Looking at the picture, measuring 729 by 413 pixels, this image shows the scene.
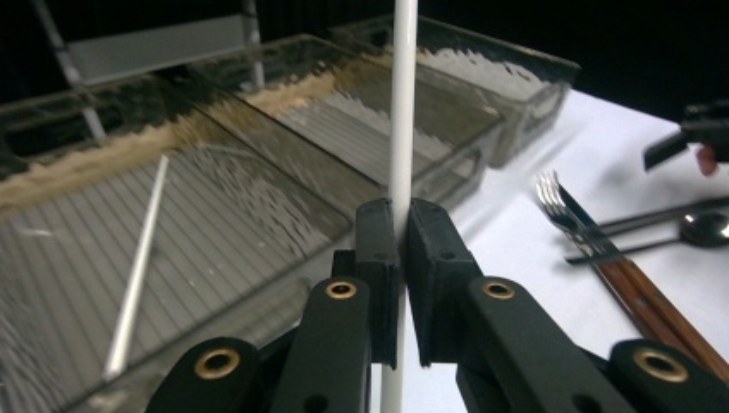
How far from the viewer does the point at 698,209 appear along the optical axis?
0.35 m

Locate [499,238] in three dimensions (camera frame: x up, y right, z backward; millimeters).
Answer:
(-27, 115, -313)

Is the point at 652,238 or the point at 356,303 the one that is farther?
the point at 652,238

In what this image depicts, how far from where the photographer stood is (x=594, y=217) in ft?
1.12

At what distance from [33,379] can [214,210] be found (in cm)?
15.5

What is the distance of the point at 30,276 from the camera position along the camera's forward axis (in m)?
0.25

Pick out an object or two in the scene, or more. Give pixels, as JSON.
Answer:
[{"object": "thin white stick", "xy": [401, 104]}]

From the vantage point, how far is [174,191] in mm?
321

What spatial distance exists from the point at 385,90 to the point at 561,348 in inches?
14.44

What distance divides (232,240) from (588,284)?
0.896ft

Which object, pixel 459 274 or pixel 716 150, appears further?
pixel 716 150

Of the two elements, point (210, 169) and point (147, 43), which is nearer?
point (210, 169)

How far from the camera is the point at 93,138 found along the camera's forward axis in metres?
0.32

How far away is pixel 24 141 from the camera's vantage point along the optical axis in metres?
0.29

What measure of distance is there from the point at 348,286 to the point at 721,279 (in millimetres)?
367

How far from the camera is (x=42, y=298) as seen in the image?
23.7cm

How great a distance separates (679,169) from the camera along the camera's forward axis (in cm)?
41.3

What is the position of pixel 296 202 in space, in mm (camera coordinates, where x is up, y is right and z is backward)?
(2, -42, -239)
